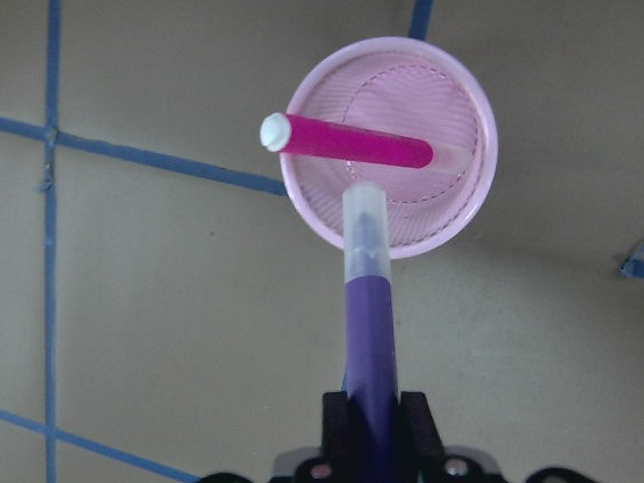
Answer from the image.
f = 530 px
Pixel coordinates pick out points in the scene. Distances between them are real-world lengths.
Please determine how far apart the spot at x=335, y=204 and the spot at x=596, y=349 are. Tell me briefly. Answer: Roughly 187 mm in a straight line.
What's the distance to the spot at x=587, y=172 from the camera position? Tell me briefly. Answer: About 287 mm.
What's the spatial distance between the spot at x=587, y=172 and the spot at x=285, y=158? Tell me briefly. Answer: approx 173 mm
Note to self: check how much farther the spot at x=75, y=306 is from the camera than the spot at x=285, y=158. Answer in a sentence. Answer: My estimate is 179 mm.
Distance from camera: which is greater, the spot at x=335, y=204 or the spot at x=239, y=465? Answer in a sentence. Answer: The spot at x=239, y=465, it's more distant.
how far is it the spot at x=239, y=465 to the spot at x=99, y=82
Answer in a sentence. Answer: I get 296 mm.
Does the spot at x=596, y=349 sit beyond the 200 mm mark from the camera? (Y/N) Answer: Y.
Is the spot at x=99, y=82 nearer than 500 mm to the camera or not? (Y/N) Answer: Y.
